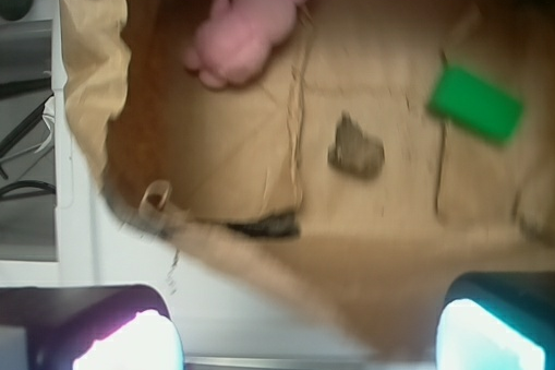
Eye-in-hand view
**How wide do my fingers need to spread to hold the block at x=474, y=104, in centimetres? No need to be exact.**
The block at x=474, y=104: about 4 cm.

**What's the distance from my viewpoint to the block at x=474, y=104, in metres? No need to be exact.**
Maybe 0.26 m.

